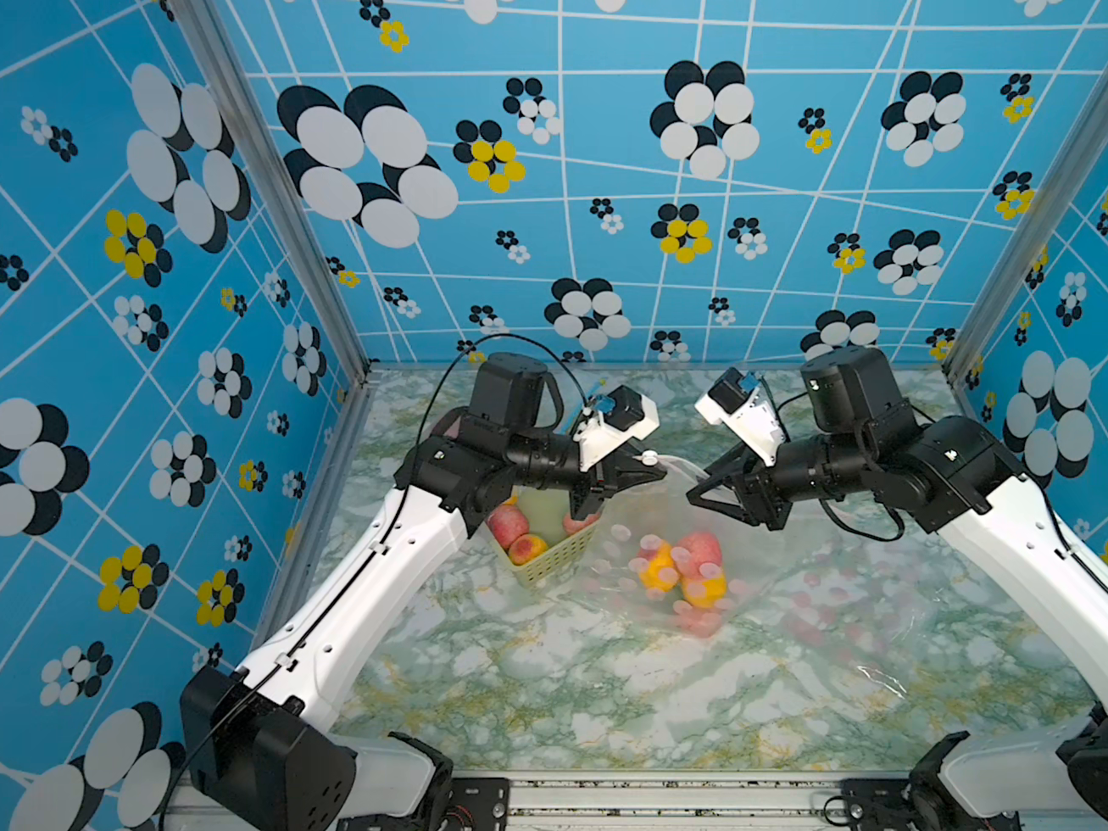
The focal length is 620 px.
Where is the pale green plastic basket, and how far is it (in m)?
(547, 511), 1.002 m
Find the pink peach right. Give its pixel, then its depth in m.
(701, 547), 0.779 m
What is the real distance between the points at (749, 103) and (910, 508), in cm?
66.3
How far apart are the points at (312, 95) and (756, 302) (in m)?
0.778
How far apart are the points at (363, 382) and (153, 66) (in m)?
0.614
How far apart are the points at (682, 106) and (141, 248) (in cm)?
70.8
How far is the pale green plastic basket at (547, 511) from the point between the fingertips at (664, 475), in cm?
37.3
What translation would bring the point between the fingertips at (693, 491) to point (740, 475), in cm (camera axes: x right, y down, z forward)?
3.4, -2.4, -8.2
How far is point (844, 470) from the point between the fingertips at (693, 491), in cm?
16.9
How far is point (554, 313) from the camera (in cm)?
118.1
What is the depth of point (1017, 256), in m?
1.033
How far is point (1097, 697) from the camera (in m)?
0.432
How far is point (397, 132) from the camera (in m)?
0.912
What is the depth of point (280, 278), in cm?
100.7
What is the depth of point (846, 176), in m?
0.975
